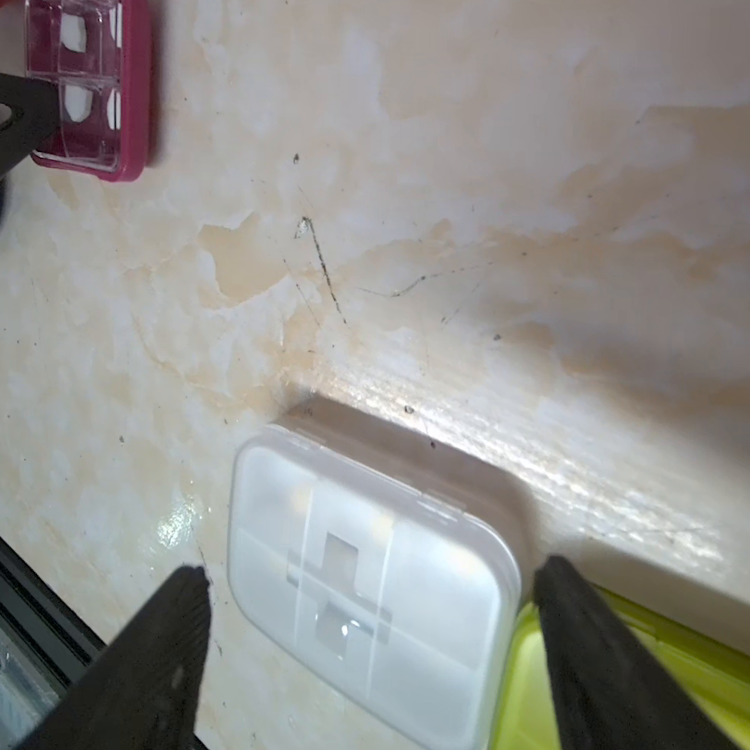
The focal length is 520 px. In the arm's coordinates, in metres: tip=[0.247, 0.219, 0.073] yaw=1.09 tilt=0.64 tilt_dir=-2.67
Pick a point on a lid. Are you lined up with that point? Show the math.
Lid: at (371, 577)
Where the gripper would land, going straight down: (494, 468)
Error right in the image ~ -0.031 m
Error up in the image ~ -0.032 m
Image right, in the arm's axes = (cos(yaw), sin(yaw)) = (cos(1.09), sin(1.09)) = (0.462, 0.887)
Image up, in the arm's axes = (-sin(yaw), cos(yaw)) = (-0.887, 0.462)
Move = error right * image right + error up * image up = -0.031 * (0.462, 0.887) + (-0.032) * (-0.887, 0.462) = (0.014, -0.042) m
Goal = tip + move = (0.247, 0.219) + (0.014, -0.042) = (0.261, 0.177) m
Distance to move = sqrt(0.014**2 + (-0.042)**2) = 0.044 m
Lined up (within 0.02 m)? 0.044 >= 0.02, so no
